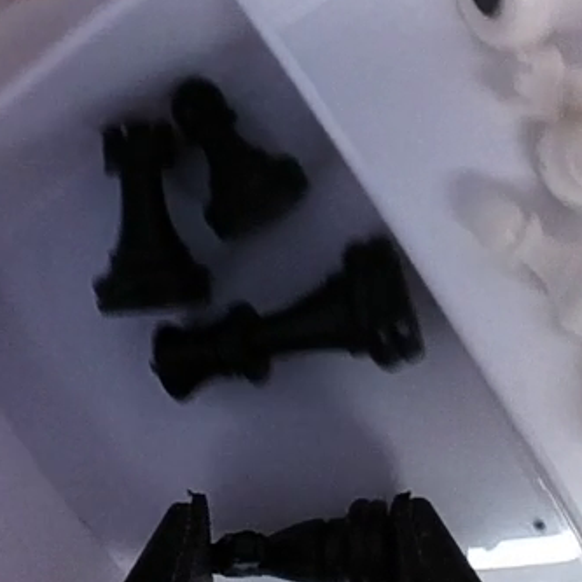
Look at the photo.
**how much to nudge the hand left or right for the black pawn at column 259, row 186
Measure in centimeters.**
0.6 cm to the left

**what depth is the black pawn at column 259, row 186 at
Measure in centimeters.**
8.7 cm

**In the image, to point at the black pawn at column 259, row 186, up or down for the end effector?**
up

